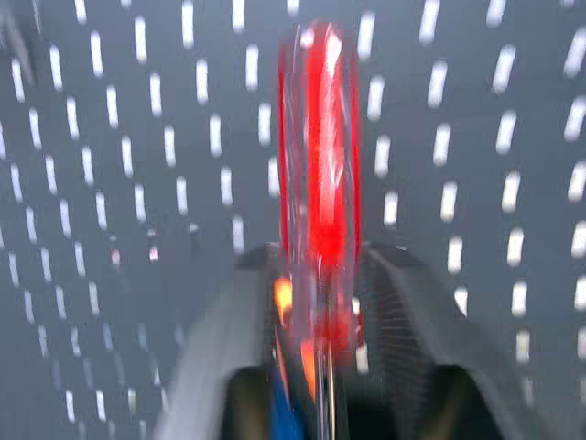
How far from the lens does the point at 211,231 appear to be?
16.8 cm

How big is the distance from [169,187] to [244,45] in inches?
2.74

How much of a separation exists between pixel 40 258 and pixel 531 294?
0.23m

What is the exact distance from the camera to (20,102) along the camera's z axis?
171 mm

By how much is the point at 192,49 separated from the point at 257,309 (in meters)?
0.12

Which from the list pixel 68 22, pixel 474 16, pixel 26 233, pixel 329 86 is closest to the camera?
pixel 329 86

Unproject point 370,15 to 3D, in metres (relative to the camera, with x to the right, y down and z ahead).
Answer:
(0.029, -0.078, 0.137)

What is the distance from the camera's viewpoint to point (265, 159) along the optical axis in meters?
0.16

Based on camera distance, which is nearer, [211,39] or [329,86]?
[329,86]

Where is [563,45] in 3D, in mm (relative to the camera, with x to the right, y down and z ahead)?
(95, -62, 127)

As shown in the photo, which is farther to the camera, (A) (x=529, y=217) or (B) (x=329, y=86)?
(A) (x=529, y=217)

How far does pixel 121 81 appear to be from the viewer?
0.16 meters

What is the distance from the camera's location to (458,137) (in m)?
0.14

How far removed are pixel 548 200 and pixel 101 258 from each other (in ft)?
0.66

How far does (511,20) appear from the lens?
128mm

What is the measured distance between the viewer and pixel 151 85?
15.7 cm

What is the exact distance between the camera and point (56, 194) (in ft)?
0.58

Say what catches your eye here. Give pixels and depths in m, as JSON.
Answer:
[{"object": "red-handled screwdriver", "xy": [319, 146], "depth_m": 0.103}]
